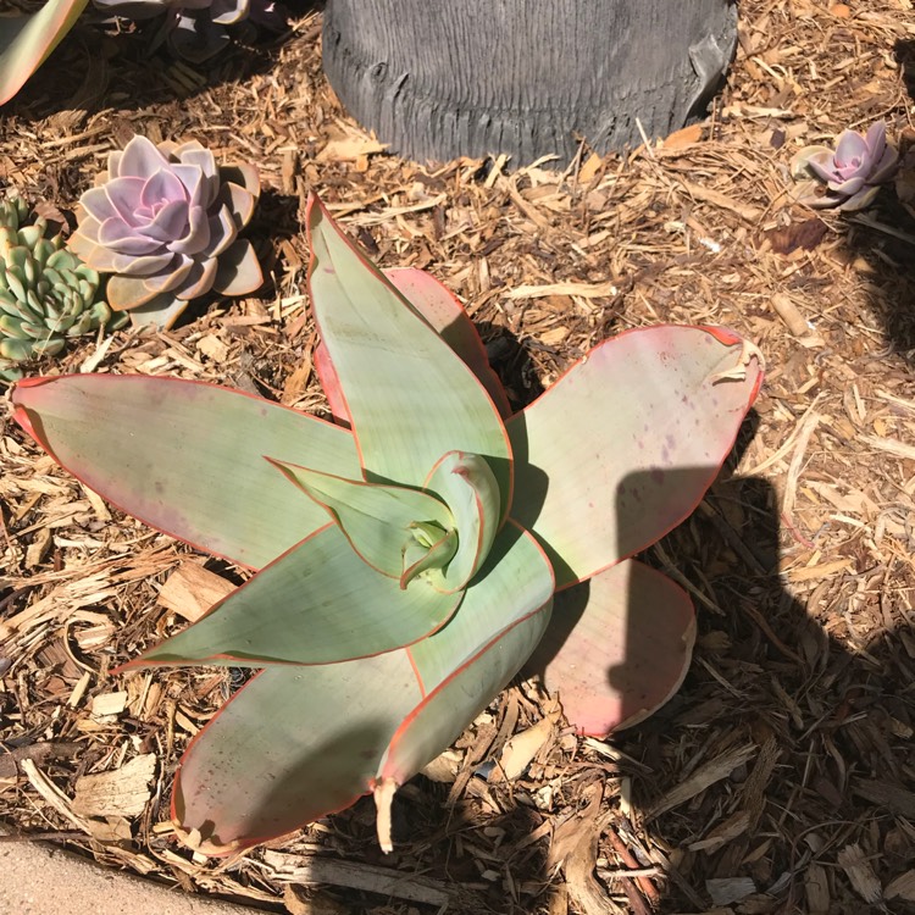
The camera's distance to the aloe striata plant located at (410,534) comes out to 706 mm.
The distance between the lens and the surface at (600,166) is 993 mm.
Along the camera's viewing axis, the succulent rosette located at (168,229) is 889 mm out.
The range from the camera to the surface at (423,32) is 931 mm.
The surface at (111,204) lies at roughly 903 mm from the camera.
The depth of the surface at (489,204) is 991 mm.
